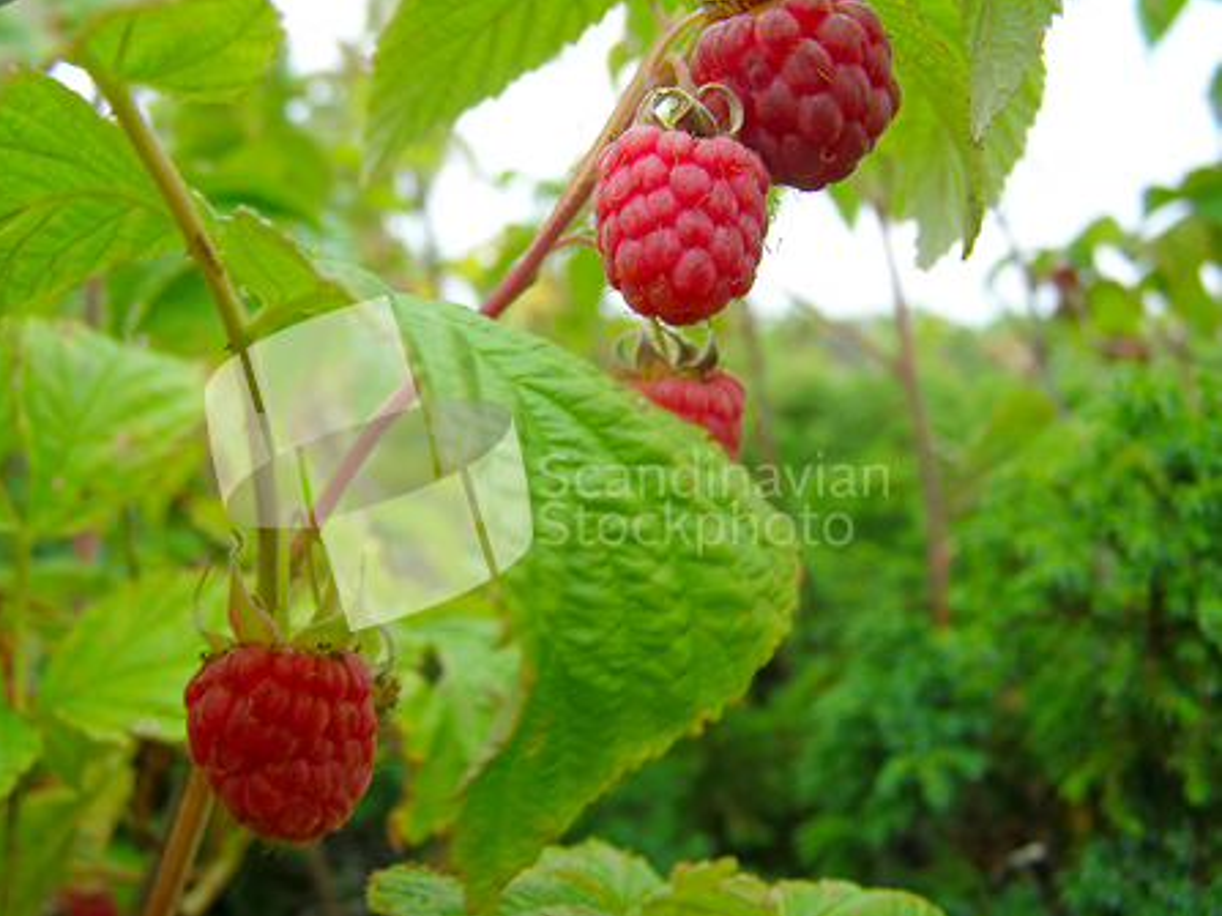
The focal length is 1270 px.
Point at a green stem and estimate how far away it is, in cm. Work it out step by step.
Pixel: (583, 176)
Endpoints: (493, 315), (693, 12)
Apparent size = √((693 - 493)² + (315 - 12)²) = 363 px
Physical size ≈ 4.2 cm
Depth = focal length · physical size / apparent size = 1270 · 4.2 / 363 = 14.7 cm
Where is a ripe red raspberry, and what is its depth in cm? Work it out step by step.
Pixel: (805, 83)
Endpoints: (747, 15), (862, 157)
Apparent size = √((862 - 747)² + (157 - 15)²) = 183 px
Physical size ≈ 1.9 cm
Depth = focal length · physical size / apparent size = 1270 · 1.9 / 183 = 13.2 cm
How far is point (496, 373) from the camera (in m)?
0.107
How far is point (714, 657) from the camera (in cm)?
10.6
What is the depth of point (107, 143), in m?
0.136
